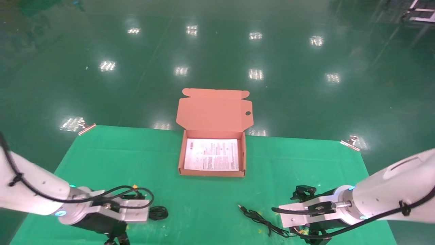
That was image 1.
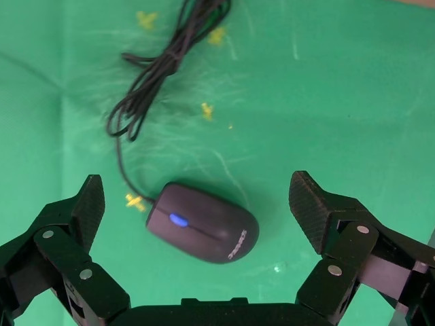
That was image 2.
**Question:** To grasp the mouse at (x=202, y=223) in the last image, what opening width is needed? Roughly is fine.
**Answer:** I'd estimate 0.06 metres.

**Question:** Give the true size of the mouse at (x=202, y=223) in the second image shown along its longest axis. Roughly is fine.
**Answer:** I'd say 0.10 metres.

